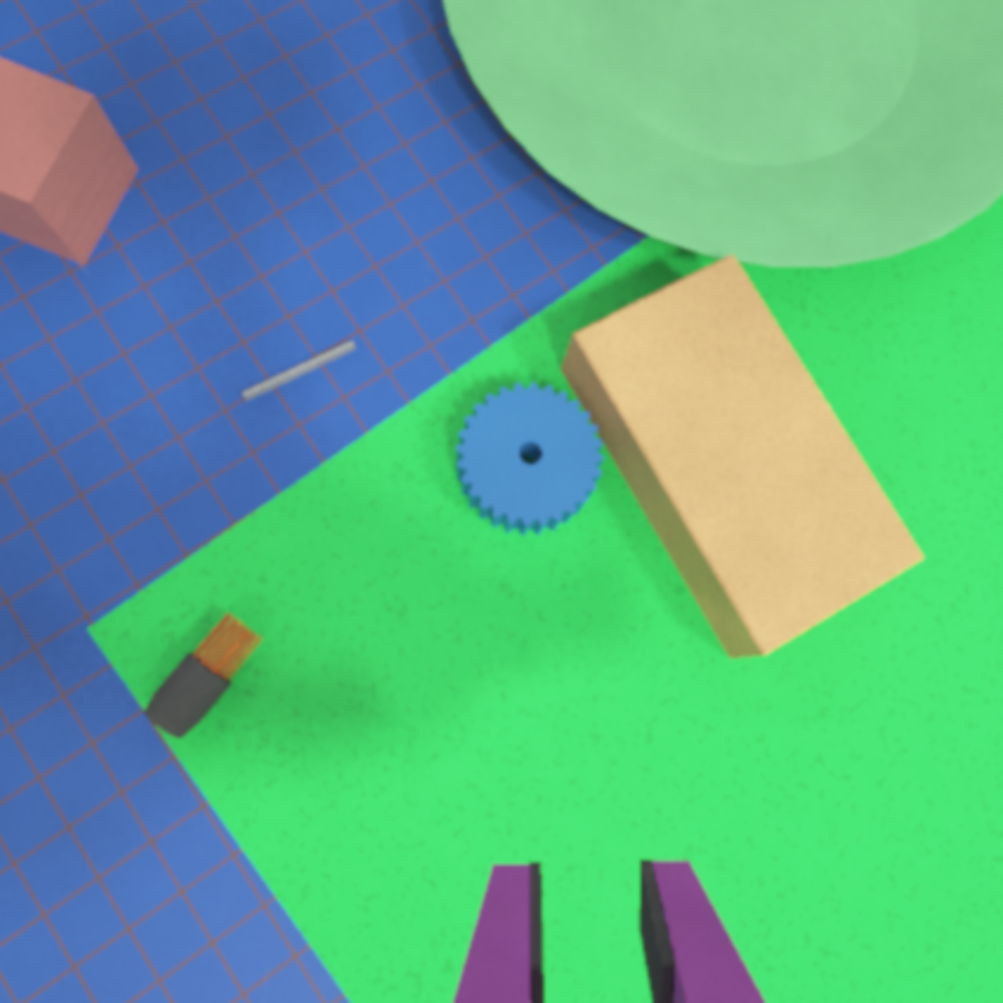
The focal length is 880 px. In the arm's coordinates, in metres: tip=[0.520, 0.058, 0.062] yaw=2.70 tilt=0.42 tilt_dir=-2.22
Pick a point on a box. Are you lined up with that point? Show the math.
Box: pixel (737, 459)
Going straight down, the gripper lands at: (541, 820)
Offset right in the image ≈ 0.057 m
Offset up in the image ≈ 0.103 m
Image right, in the arm's axes = (cos(yaw), sin(yaw)) = (cos(2.70), sin(2.70)) = (-0.904, 0.427)
Image up, in the arm's axes = (-sin(yaw), cos(yaw)) = (-0.427, -0.904)
Move = offset right × image right + offset up × image up = 0.057 × (-0.904, 0.427) + 0.103 × (-0.427, -0.904) = (-0.096, -0.069) m
Target = tip + move = (0.520, 0.058) + (-0.096, -0.069) = (0.424, -0.011) m
Distance to move = √((-0.096)² + (-0.069)²) = 0.118 m
Lined up (within 0.02 m)? 0.118 ≥ 0.02, so no
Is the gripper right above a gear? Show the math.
Gear: pixel (534, 437)
Going straight down, the gripper lands at: (541, 820)
Offset right in the image ≈ -0.002 m
Offset up in the image ≈ 0.113 m
Image right, in the arm's axes = (cos(yaw), sin(yaw)) = (cos(2.70), sin(2.70)) = (-0.904, 0.427)
Image up, in the arm's axes = (-sin(yaw), cos(yaw)) = (-0.427, -0.904)
Move = offset right × image right + offset up × image up = -0.002 × (-0.904, 0.427) + 0.113 × (-0.427, -0.904) = (-0.046, -0.103) m
Target = tip + move = (0.520, 0.058) + (-0.046, -0.103) = (0.474, -0.045) m
Distance to move = √((-0.046)² + (-0.103)²) = 0.113 m
Lined up (within 0.02 m)? 0.113 ≥ 0.02, so no
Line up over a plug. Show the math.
Plug: pixel (201, 678)
Going straight down, the gripper lands at: (541, 820)
Offset right in the image ≈ -0.097 m
Offset up in the image ≈ 0.044 m
Image right, in the arm's axes = (cos(yaw), sin(yaw)) = (cos(2.70), sin(2.70)) = (-0.904, 0.427)
Image up, in the arm's axes = (-sin(yaw), cos(yaw)) = (-0.427, -0.904)
Move = offset right × image right + offset up × image up = -0.097 × (-0.904, 0.427) + 0.044 × (-0.427, -0.904) = (0.069, -0.081) m
Target = tip + move = (0.520, 0.058) + (0.069, -0.081) = (0.589, -0.023) m
Distance to move = √(0.069² + (-0.081)²) = 0.106 m
Lined up to begin with (within 0.02 m)? 0.106 ≥ 0.02, so no
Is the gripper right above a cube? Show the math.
Cube: pixel (24, 154)
Going straight down, the gripper lands at: (541, 820)
Offset right in the image ≈ -0.148 m
Offset up in the image ≈ 0.191 m
Image right, in the arm's axes = (cos(yaw), sin(yaw)) = (cos(2.70), sin(2.70)) = (-0.904, 0.427)
Image up, in the arm's axes = (-sin(yaw), cos(yaw)) = (-0.427, -0.904)
Move = offset right × image right + offset up × image up = -0.148 × (-0.904, 0.427) + 0.191 × (-0.427, -0.904) = (0.052, -0.236) m
Target = tip + move = (0.520, 0.058) + (0.052, -0.236) = (0.572, -0.178) m
Distance to move = √(0.052² + (-0.236)²) = 0.242 m
Lined up (within 0.02 m)? 0.242 ≥ 0.02, so no
